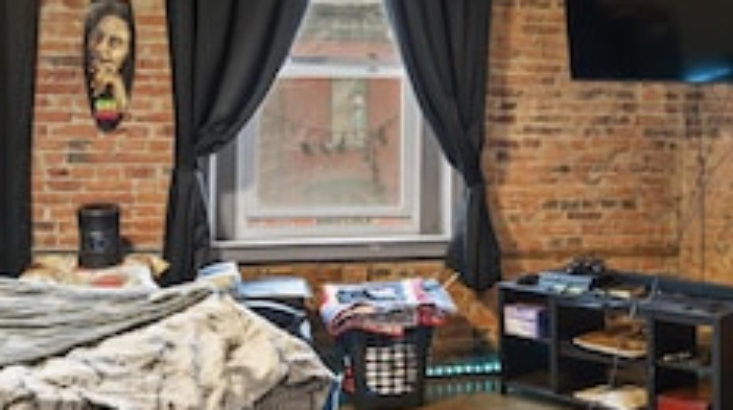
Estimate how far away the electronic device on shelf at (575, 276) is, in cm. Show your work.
Opposite edges: (538, 286), (605, 267)
Physical size ≈ 30.6 cm
Size in the image = √((605 - 538)² + (286 - 267)²) = 70 px
Focal length ≈ 1120 px
Distance from the camera = focal length × physical size / size in the image = 1120 × 30.6 / 70 = 489.6 cm
